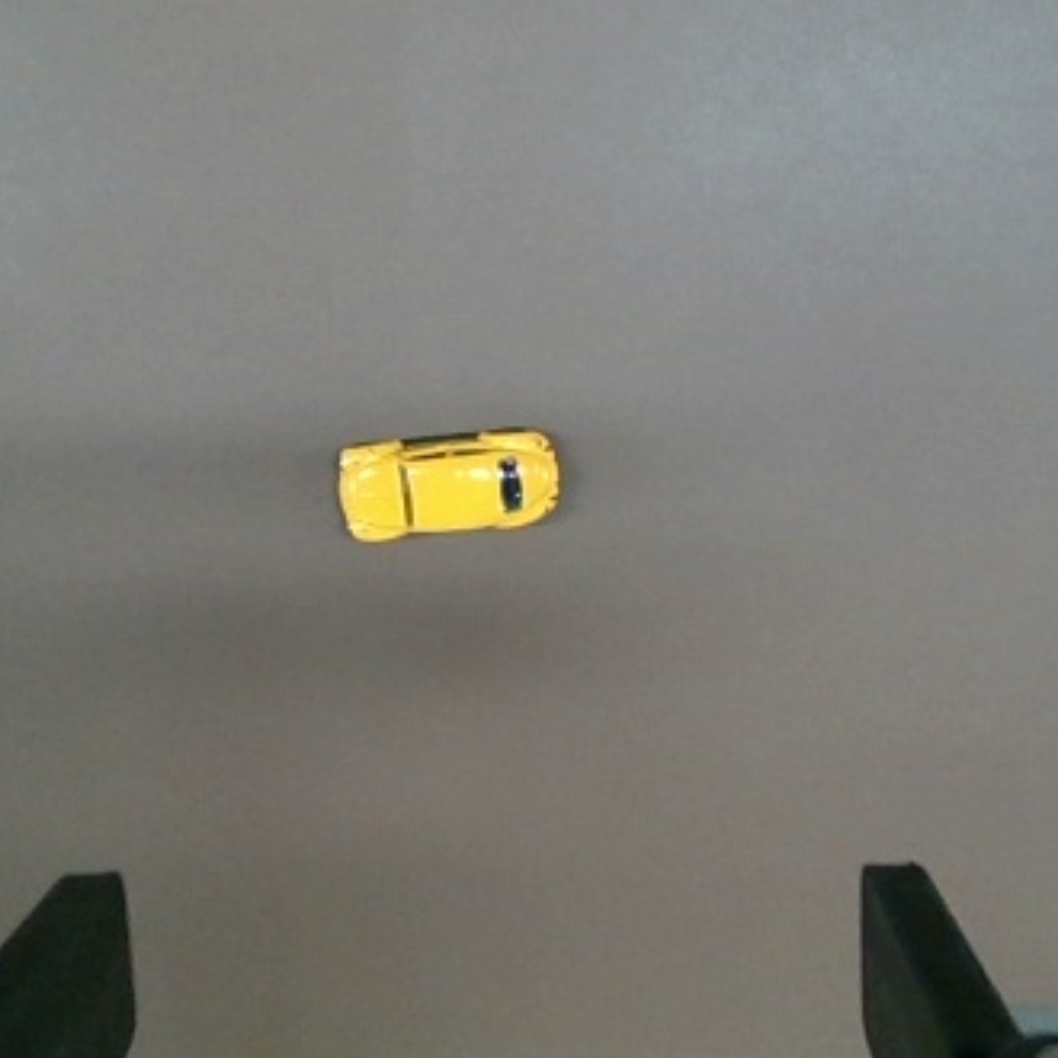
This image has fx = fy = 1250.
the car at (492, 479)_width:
4.4 cm.
